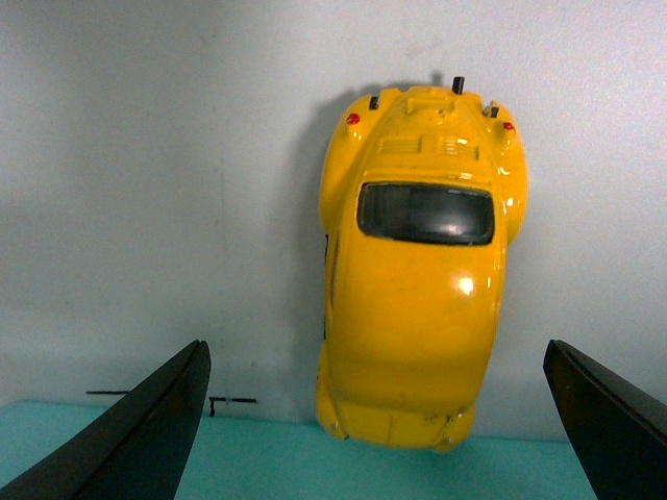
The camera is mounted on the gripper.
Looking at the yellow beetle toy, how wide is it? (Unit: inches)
Best guess: 1.4 inches.
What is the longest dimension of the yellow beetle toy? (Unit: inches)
It measures roughly 3.3 inches.
